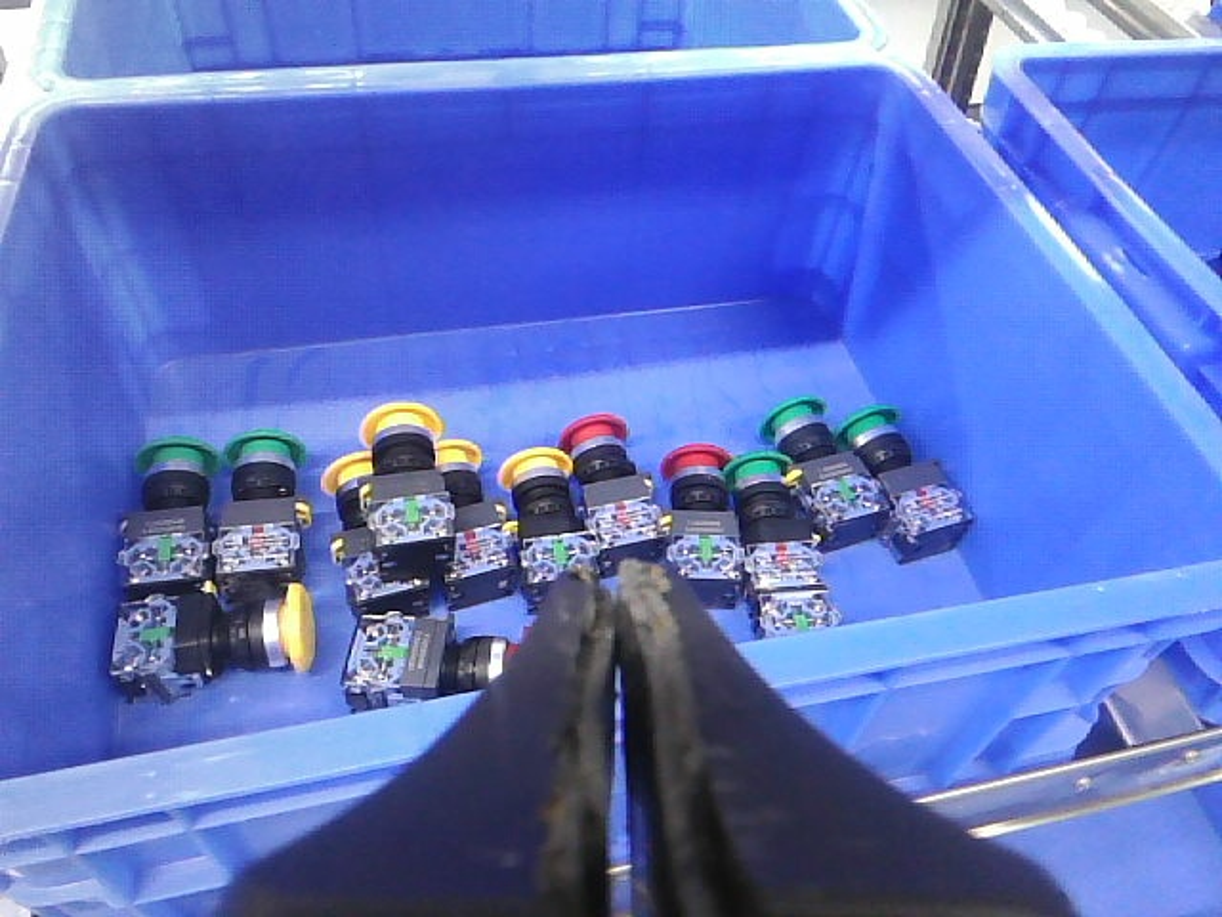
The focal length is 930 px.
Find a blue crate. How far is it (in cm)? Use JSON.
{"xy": [96, 39], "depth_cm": 49.2}
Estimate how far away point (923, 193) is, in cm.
47.1
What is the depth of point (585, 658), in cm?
9.0
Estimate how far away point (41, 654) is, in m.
0.330
